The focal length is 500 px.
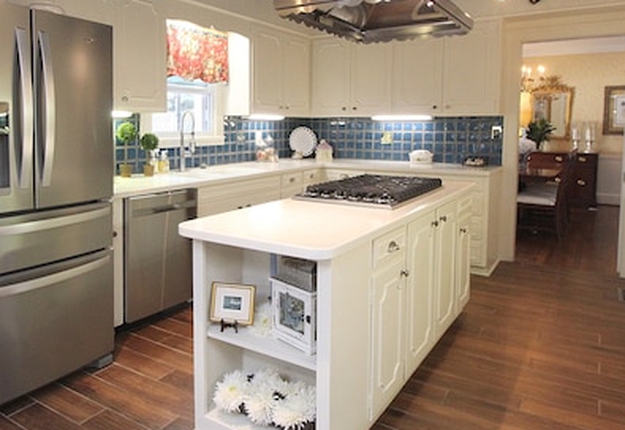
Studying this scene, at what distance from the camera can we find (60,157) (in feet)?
7.55

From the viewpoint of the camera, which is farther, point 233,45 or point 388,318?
point 233,45

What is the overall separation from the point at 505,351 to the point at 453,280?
0.49 metres

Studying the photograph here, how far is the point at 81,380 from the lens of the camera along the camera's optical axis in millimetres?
2590

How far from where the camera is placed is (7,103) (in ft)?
6.80

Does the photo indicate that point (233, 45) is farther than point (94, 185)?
Yes

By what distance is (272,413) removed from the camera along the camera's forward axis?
6.61ft

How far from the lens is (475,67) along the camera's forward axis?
15.0 ft

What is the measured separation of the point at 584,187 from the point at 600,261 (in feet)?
11.6

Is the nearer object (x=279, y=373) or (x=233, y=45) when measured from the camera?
(x=279, y=373)

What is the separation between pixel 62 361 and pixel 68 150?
103 centimetres

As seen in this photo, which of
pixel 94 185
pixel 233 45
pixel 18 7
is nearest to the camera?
pixel 18 7

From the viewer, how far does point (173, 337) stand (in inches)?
123

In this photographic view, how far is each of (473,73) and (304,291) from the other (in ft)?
11.4

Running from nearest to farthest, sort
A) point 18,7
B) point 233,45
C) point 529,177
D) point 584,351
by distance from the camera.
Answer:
point 18,7 < point 584,351 < point 233,45 < point 529,177

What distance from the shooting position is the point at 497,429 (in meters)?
2.35

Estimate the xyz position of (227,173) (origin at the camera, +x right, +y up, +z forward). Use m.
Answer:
(-0.68, 0.34, 3.94)

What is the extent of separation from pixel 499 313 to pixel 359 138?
2.52 meters

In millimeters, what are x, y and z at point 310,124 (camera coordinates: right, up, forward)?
(-23, 1058, 5738)

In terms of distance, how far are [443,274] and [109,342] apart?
1.86 m

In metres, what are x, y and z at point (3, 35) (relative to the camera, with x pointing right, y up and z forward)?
(-1.32, 0.77, 2.01)

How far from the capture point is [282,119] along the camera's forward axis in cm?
545

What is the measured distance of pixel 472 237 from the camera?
4.48 meters
